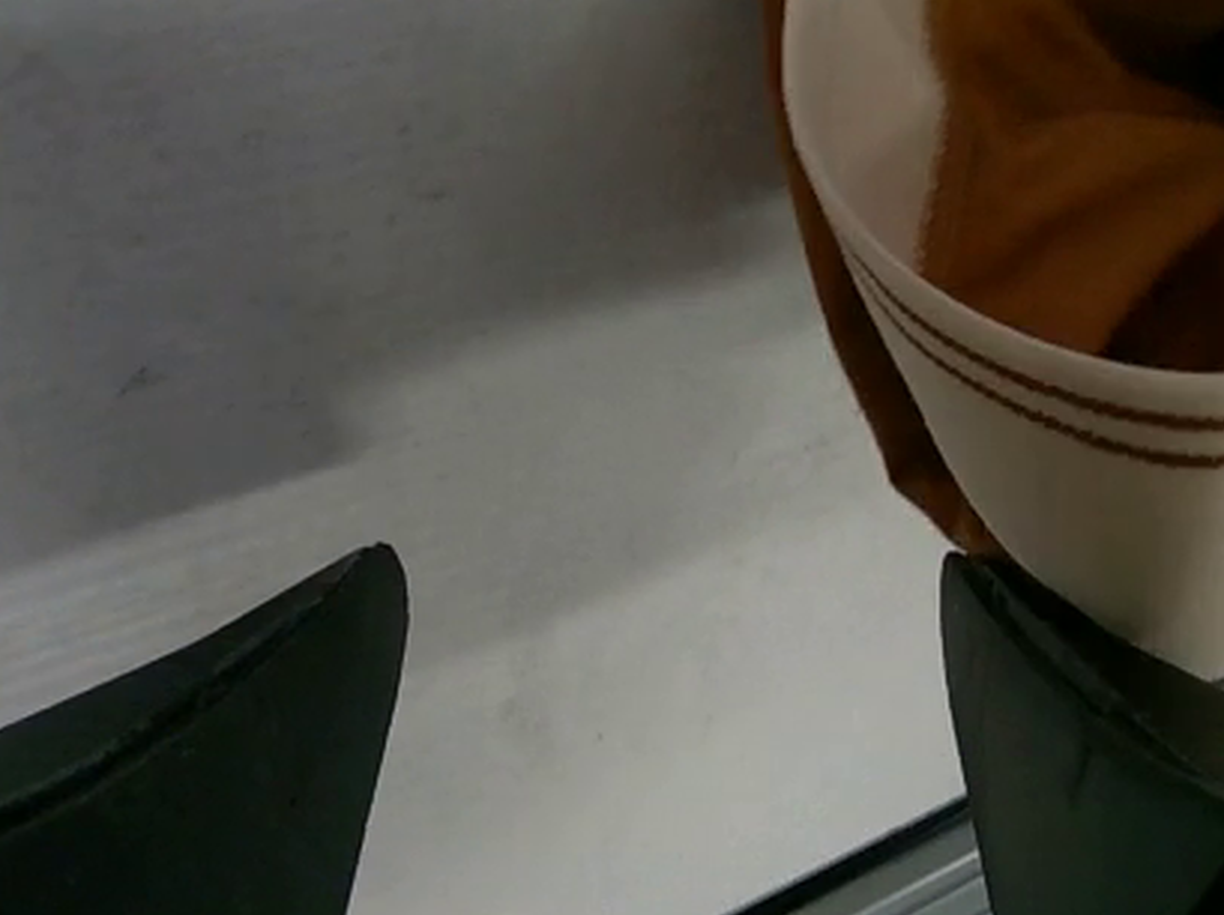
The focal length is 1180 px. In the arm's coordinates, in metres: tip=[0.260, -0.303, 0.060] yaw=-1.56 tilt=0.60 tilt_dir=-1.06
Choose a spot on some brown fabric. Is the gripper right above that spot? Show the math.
Brown fabric: pixel (1090, 1)
Going straight down, the gripper lands at: (542, 409)
Offset right in the image ≈ 0.077 m
Offset up in the image ≈ 0.056 m
Image right, in the arm's axes = (cos(yaw), sin(yaw)) = (cos(-1.56), sin(-1.56)) = (0.011, -1.000)
Image up, in the arm's axes = (-sin(yaw), cos(yaw)) = (1.000, 0.011)
Move = offset right × image right + offset up × image up = 0.077 × (0.011, -1.000) + 0.056 × (1.000, 0.011) = (0.057, -0.076) m
Goal = tip + move = (0.260, -0.303) + (0.057, -0.076) = (0.317, -0.379) m
Length of the move = √(0.057² + (-0.076)²) = 0.095 m
Lined up (within 0.02 m)? 0.095 ≥ 0.02, so no
